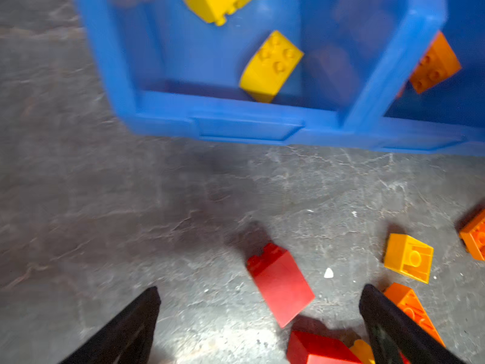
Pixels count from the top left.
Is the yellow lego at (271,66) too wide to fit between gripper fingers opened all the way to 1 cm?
Yes.
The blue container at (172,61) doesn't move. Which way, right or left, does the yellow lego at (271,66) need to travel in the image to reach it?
left
